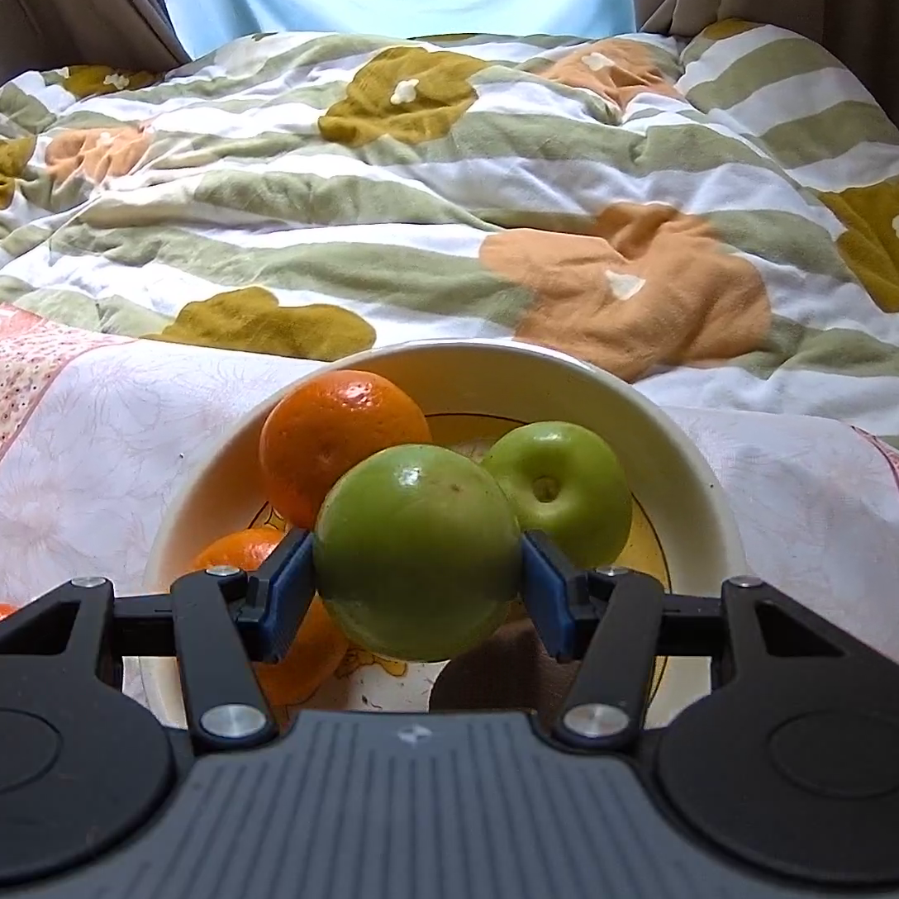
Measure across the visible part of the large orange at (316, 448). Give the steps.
True size ≈ 5.9 cm
Opposite edges: (264, 487), (399, 388)
Size in the image = sqrt((399 - 264)^2 + (487 - 388)^2) = 167 px
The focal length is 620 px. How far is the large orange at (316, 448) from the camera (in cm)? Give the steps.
Distance = focal length * true size / size in the image = 620 * 5.9 / 167 = 21.9 cm
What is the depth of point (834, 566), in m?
0.189
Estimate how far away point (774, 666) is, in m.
0.060
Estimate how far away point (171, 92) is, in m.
1.138
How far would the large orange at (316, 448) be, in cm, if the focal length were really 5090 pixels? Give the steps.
Distance = focal length * true size / size in the image = 5090 * 5.9 / 167 = 179.8 cm
